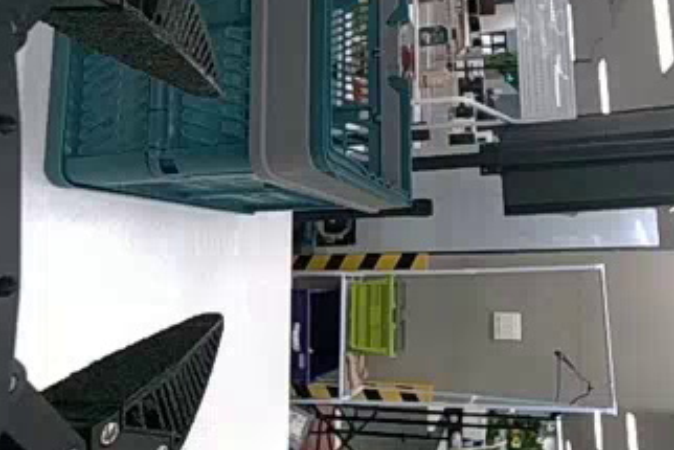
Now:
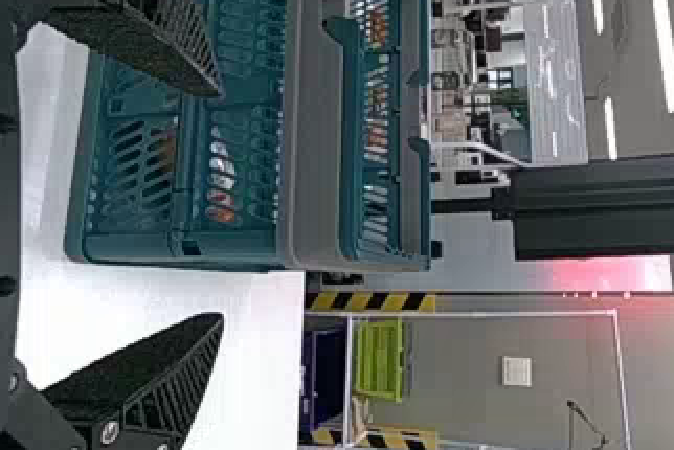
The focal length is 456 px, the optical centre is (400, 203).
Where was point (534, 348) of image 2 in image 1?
[524, 303]
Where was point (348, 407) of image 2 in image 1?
[343, 362]
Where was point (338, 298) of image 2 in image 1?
[331, 260]
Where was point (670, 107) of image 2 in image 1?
[664, 66]
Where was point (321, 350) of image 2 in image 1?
[315, 307]
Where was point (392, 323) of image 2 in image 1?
[385, 281]
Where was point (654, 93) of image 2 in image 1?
[648, 52]
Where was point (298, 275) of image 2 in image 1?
[284, 214]
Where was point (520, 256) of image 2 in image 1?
[509, 211]
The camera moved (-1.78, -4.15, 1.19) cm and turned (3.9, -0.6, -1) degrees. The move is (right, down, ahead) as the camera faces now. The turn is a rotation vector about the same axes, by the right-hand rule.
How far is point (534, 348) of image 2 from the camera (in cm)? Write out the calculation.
Same point in image 1: (524, 303)
Lens distortion: small
Corrected for the turn = (524, 303) rotated by (-3.9, 0.6, 1) degrees = (529, 339)
Parallax in y = 339 - 348 = -9 px, too small to triangulate
Depth by eye ≈ 208.1 cm
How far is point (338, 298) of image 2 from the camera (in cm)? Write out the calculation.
Same point in image 1: (331, 260)
Lens distortion: small
Corrected for the turn = (331, 260) rotated by (-3.9, 0.6, 1) degrees = (334, 291)
Parallax in y = 291 - 298 = -7 px, too small to triangulate
Depth by eye ≈ 234.0 cm
